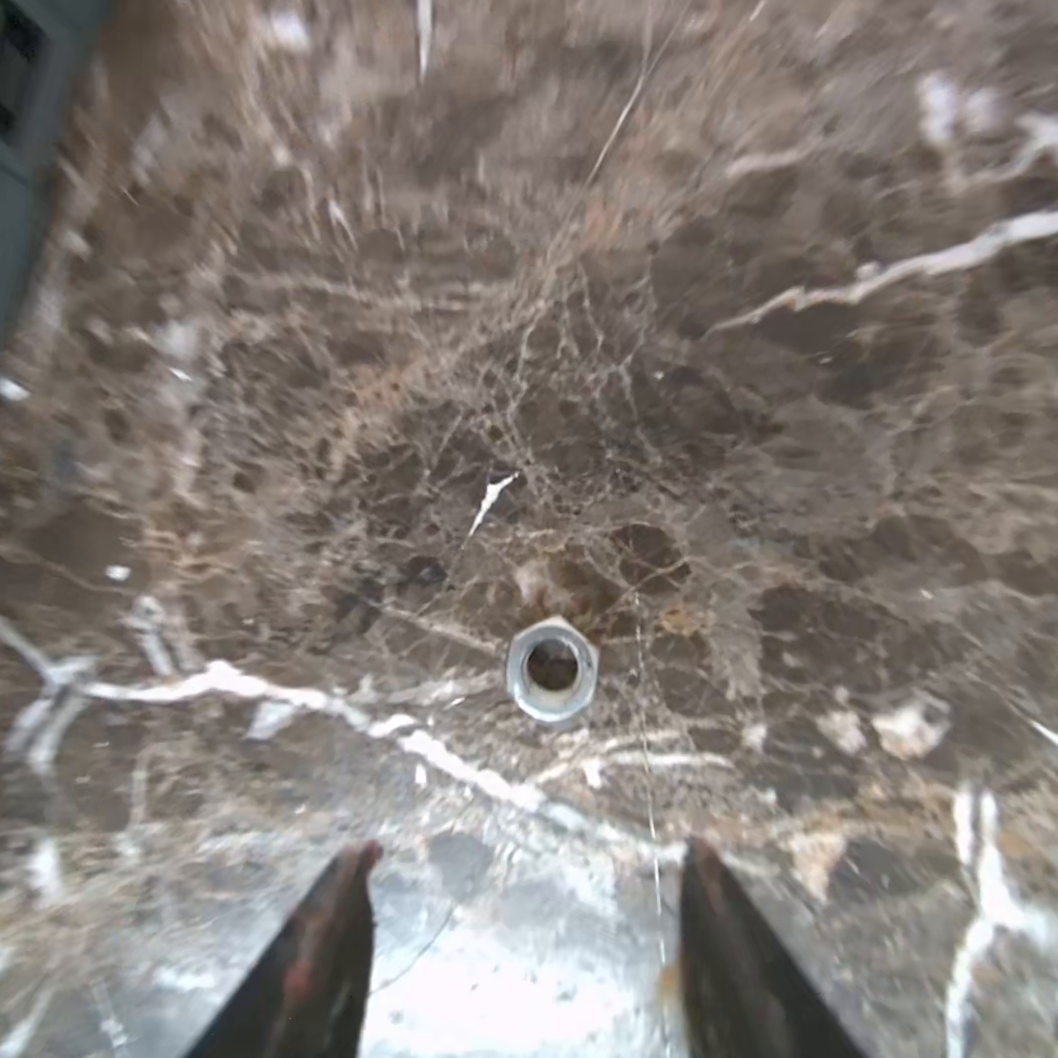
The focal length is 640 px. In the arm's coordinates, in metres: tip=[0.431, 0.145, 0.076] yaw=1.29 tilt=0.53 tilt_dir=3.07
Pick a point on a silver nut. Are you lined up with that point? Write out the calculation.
Silver nut: pixel (554, 655)
Spot straight below the gripper: (556, 757)
Gap right in the picture ≈ 0.000 m
Gap up in the picture ≈ 0.023 m
Picture right, in the arm's axes = (cos(yaw), sin(yaw)) = (cos(1.29), sin(1.29)) = (0.277, 0.961)
Picture up, in the arm's axes = (-sin(yaw), cos(yaw)) = (-0.961, 0.277)
Move = gap right × picture right + gap up × picture up = 0.000 × (0.277, 0.961) + 0.023 × (-0.961, 0.277) = (-0.022, 0.006) m
New position = tip + move = (0.431, 0.145) + (-0.022, 0.006) = (0.409, 0.151) m
Length of the move = √((-0.022)² + 0.006²) = 0.023 m
Lined up (within 0.02 m)? 0.023 ≥ 0.02, so no
